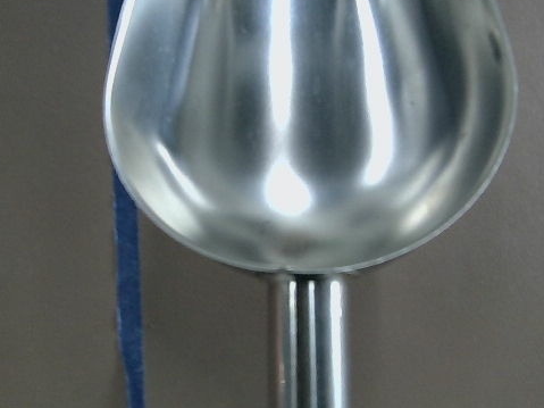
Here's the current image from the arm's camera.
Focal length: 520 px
From the camera, how far is the point at (275, 256)?
A: 0.133 m
B: 0.089 m
C: 0.295 m
D: 0.198 m
A: 0.133 m
Is the point at (244, 344) in front of the point at (153, 86), as seen from the camera?
A: Yes
B: No
B: No
Which is closest to the camera between the point at (368, 313) and the point at (367, 197)?
A: the point at (368, 313)
B: the point at (367, 197)
B: the point at (367, 197)
